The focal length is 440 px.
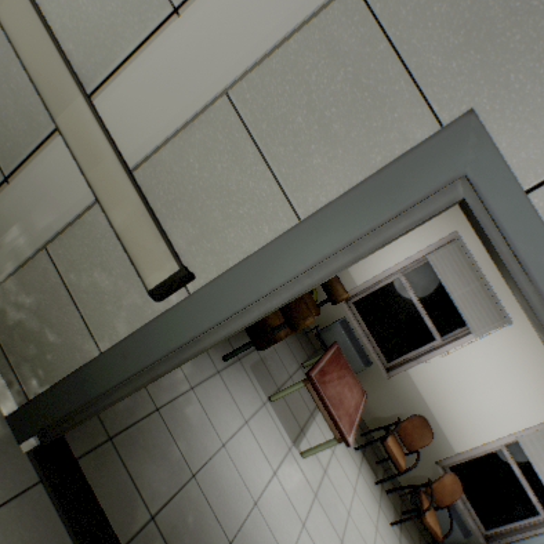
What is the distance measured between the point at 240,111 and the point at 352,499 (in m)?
4.61

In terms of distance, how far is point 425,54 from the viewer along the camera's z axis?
54.1 inches

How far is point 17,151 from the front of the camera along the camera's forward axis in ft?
6.00

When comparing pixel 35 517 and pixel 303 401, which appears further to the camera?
pixel 303 401

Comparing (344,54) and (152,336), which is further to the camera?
(152,336)

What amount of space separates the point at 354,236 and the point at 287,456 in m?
3.22

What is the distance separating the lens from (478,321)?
19.4 ft

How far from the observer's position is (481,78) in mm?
1334

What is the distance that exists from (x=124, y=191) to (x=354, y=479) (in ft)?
15.6

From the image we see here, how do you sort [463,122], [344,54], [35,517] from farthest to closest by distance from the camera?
[35,517], [344,54], [463,122]

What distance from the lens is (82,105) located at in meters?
1.67

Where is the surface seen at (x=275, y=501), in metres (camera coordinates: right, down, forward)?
(0.02, 1.89, 3.44)

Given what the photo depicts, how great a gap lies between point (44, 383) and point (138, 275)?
0.74 meters

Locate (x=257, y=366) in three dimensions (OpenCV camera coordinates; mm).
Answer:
(-161, 1010, 4544)

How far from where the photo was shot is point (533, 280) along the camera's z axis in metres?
1.29

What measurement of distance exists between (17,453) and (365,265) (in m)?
5.20

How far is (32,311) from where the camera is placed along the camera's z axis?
6.10 ft

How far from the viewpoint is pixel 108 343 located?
1.75 meters

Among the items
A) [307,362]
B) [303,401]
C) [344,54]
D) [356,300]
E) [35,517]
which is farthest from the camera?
[356,300]

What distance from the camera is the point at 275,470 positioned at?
3715 millimetres

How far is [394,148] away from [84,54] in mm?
1197

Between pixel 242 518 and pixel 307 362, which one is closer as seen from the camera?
pixel 242 518

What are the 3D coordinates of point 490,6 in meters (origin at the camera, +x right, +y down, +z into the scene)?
(0.59, -0.71, 1.32)
